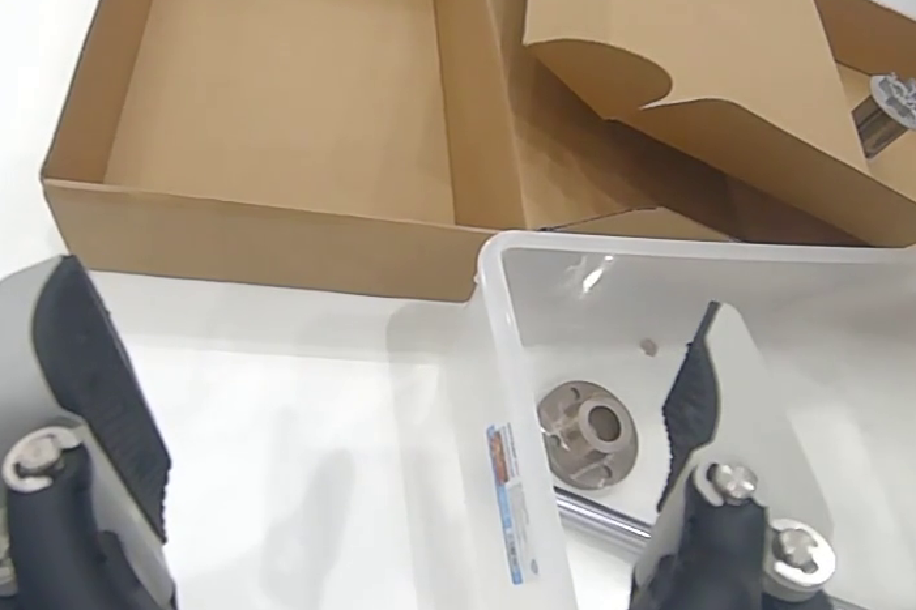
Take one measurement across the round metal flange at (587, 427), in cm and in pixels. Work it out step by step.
True span ≈ 5.7 cm
Opposite edges: (575, 381), (604, 490)
Apparent span = √((604 − 575)² + (490 − 381)²) = 113 px
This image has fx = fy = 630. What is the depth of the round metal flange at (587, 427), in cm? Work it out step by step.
Distance from the camera = focal length × true span / apparent span = 630 × 5.7 / 113 = 31.8 cm
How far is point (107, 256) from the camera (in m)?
0.313
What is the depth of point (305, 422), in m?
0.310
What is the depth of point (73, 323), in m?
0.098
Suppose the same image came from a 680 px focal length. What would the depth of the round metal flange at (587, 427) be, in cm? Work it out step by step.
Distance from the camera = focal length × true span / apparent span = 680 × 5.7 / 113 = 34.3 cm
